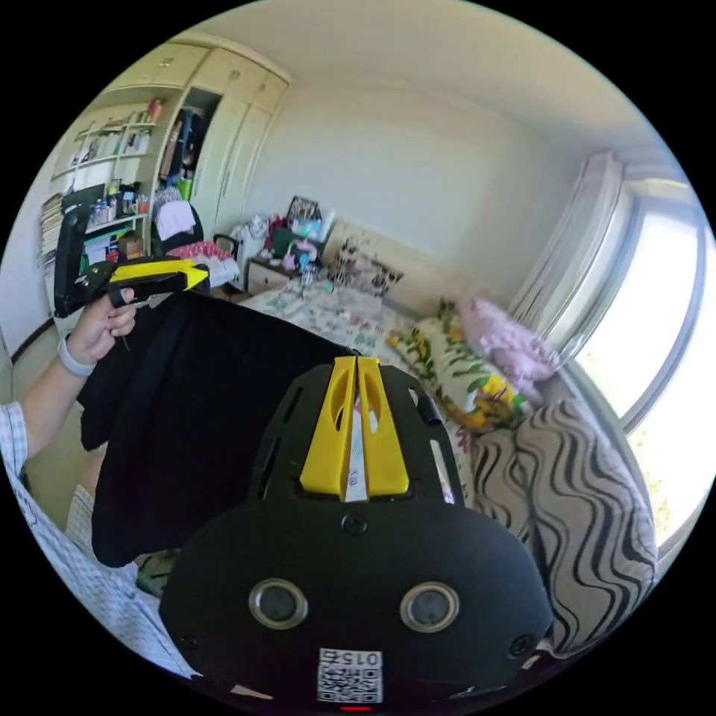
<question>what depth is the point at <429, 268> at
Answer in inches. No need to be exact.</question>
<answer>72 inches</answer>
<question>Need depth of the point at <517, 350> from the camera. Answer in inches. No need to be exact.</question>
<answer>37 inches</answer>
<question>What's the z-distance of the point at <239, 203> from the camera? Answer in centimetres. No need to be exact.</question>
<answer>201 centimetres</answer>
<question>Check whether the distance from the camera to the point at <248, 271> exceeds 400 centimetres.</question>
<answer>no</answer>
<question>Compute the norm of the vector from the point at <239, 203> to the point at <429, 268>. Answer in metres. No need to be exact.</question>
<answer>2.54 metres</answer>
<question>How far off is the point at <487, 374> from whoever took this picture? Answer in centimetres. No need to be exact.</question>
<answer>91 centimetres</answer>
